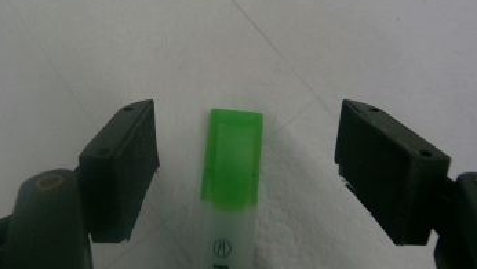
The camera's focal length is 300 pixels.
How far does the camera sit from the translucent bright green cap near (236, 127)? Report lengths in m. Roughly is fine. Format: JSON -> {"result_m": 0.13}
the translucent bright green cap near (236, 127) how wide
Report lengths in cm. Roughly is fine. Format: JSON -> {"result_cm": 2}
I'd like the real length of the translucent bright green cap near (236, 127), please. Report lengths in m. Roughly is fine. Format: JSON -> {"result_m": 0.04}
